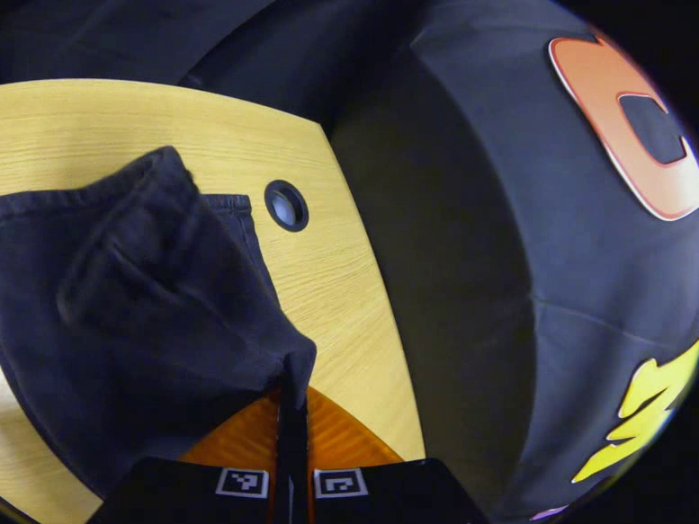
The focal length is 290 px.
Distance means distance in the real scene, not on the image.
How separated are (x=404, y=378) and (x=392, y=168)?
1.031 ft

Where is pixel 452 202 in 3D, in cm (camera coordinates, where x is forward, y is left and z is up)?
(30.4, -11.8, 7.6)

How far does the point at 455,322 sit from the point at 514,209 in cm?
16.7

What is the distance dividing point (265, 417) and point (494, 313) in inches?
11.68

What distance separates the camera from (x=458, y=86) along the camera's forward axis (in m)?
0.256

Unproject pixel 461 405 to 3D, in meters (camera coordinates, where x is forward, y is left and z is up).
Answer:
(0.356, -0.177, -0.235)

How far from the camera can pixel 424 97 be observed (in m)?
0.279

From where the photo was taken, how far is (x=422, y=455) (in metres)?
0.396

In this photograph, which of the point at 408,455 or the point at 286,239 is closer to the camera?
the point at 286,239

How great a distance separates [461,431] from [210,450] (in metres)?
0.449

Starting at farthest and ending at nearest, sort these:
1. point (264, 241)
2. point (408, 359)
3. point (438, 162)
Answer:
point (408, 359) > point (438, 162) > point (264, 241)

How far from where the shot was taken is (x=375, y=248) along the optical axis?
1.216ft

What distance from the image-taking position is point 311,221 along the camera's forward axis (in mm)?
284

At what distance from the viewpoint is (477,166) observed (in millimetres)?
279

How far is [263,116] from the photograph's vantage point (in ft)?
0.886

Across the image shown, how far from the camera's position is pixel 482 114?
25.7 cm

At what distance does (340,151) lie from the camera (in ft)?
1.178

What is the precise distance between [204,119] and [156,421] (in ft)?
0.844

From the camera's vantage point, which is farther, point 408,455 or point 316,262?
point 408,455

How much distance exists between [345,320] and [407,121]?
266mm

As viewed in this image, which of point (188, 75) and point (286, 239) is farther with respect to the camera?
point (188, 75)

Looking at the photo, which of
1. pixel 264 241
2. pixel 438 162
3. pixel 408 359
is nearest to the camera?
pixel 264 241

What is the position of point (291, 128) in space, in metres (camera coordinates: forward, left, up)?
(0.309, 0.063, 0.184)
